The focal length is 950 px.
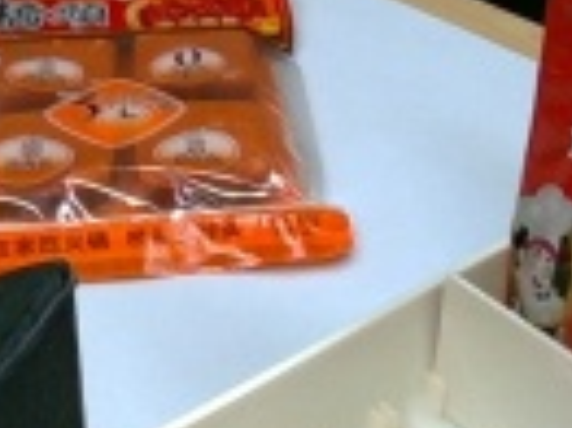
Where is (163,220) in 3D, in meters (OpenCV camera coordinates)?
(-0.048, 0.003, 0.379)

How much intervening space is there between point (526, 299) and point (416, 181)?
0.139 m

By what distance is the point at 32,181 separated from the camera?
382 mm

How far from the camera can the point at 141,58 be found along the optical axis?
1.552 ft

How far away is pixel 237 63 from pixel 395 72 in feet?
0.293

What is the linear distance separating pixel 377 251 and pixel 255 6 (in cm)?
21.2

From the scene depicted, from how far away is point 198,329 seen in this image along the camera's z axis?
34.5 centimetres

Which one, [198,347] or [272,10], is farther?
[272,10]

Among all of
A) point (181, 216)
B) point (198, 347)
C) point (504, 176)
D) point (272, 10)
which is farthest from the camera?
point (272, 10)

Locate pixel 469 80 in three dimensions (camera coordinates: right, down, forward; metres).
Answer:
(0.097, -0.069, 0.497)

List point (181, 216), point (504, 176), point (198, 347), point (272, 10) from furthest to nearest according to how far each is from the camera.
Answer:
point (272, 10), point (504, 176), point (181, 216), point (198, 347)

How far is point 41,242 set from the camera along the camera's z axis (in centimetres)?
37.2

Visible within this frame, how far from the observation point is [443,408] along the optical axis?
30.0cm

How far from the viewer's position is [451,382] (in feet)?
0.962

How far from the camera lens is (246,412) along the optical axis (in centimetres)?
25.1

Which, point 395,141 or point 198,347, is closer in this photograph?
point 198,347

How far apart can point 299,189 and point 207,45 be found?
121 mm

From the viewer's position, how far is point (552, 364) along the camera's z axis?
25.5 cm

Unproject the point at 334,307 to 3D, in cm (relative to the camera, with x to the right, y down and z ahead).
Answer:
(1.8, 3.5, 35.5)

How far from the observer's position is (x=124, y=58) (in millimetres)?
474

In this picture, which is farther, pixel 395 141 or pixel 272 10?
pixel 272 10

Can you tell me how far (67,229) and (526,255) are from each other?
0.592 ft

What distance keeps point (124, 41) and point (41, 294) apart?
415 millimetres
